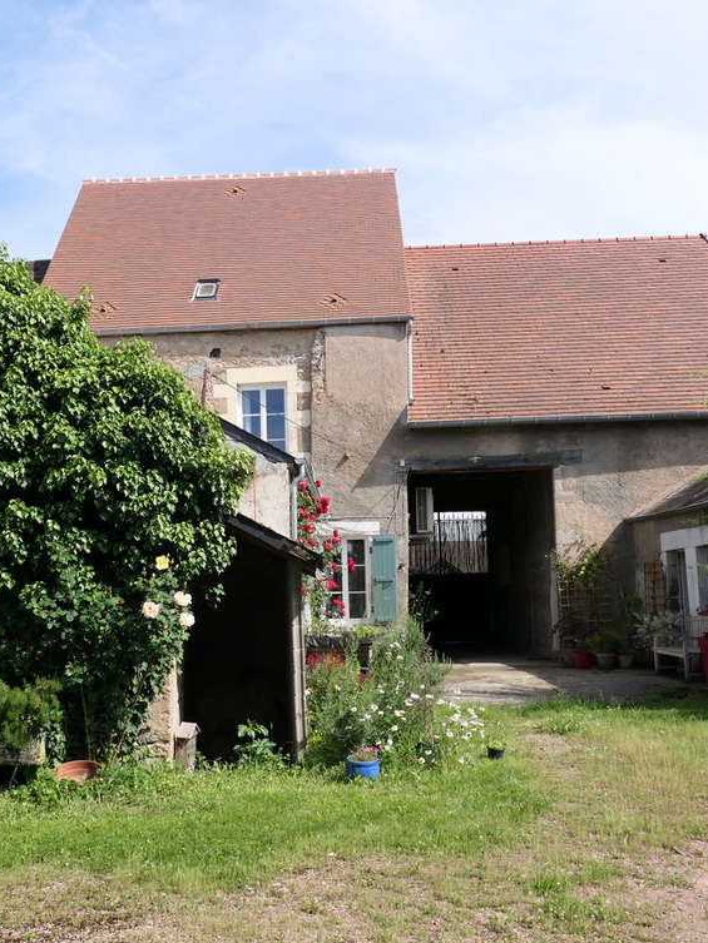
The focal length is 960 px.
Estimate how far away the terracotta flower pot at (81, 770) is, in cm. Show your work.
Edge pixels: (54, 769), (101, 769)
True size ≈ 33.6 cm
Apparent size = 101 - 54 = 47 px
Distance from the camera = focal length × true size / apparent size = 960 × 33.6 / 47 = 686.3 cm
